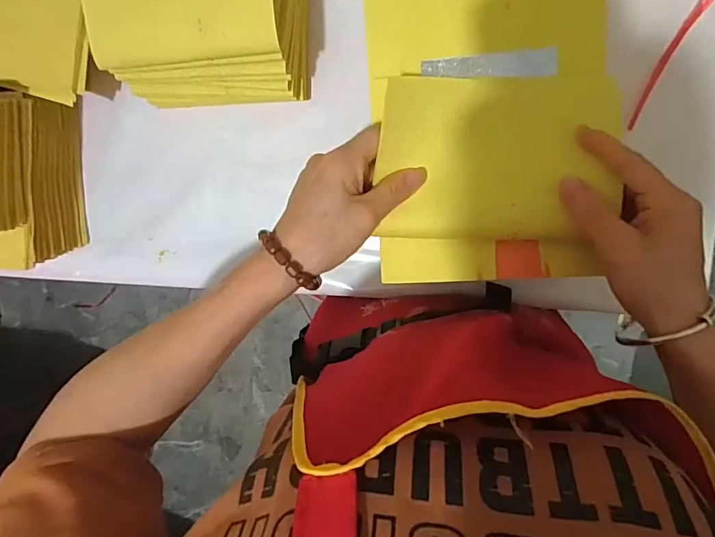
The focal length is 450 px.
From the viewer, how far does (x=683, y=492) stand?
0.627 feet

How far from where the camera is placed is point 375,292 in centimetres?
47.4

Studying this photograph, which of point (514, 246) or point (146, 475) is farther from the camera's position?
point (514, 246)

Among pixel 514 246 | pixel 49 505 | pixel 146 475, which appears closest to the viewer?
pixel 49 505

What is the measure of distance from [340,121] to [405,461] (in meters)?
0.364

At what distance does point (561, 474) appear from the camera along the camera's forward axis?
0.641ft

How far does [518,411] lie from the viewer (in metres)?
0.204

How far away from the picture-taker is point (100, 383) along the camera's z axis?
293mm

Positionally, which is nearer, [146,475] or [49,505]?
[49,505]

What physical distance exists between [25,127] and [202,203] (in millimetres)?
173

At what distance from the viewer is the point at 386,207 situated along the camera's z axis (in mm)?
288

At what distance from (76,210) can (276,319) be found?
0.991m

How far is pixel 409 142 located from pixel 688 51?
295 millimetres

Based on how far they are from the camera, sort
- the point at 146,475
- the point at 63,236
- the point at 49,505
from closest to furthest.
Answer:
the point at 49,505
the point at 146,475
the point at 63,236

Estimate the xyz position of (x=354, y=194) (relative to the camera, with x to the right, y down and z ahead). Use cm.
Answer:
(-0.2, -4.8, 28.0)

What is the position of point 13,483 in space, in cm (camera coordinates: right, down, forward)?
(-19.6, 12.1, 26.8)

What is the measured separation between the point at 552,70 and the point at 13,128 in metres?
0.462

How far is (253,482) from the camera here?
0.214m

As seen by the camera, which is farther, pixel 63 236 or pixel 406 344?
pixel 63 236

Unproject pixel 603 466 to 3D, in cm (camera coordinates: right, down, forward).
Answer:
(10.3, 8.2, 19.5)

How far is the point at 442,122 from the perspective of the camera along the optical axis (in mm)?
298

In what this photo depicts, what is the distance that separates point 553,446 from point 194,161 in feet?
1.407

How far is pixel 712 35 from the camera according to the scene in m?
0.383
